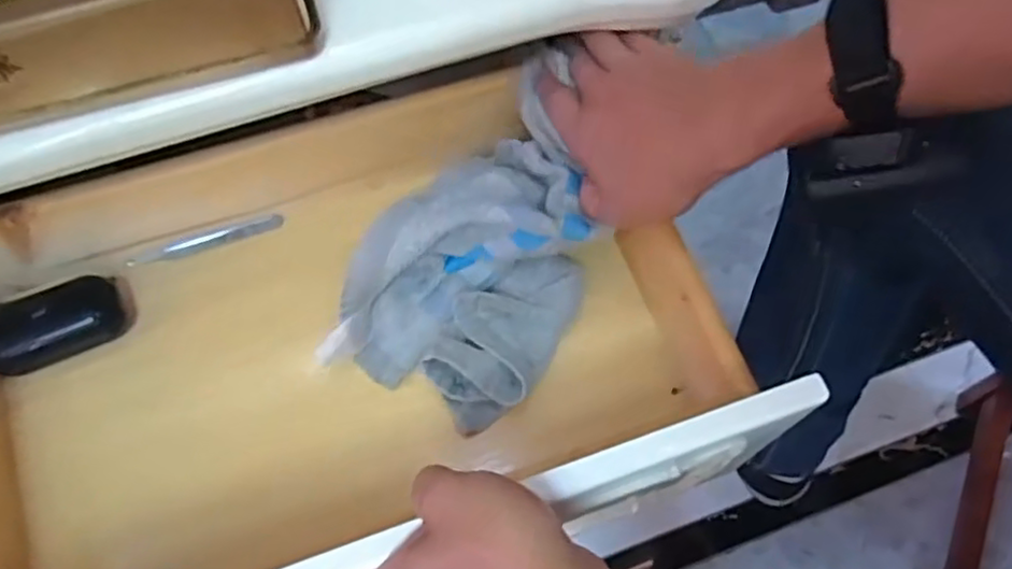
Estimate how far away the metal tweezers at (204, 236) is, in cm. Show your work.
Edge pixels: (125, 264), (282, 217)
Actual span across the line of sight ≈ 12.0 cm
Apparent span = sqrt((282 - 125)^2 + (264 - 217)^2) = 164 px
Focal length ≈ 710 px
Depth = focal length * actual span / apparent span = 710 * 12.0 / 164 = 52.0 cm
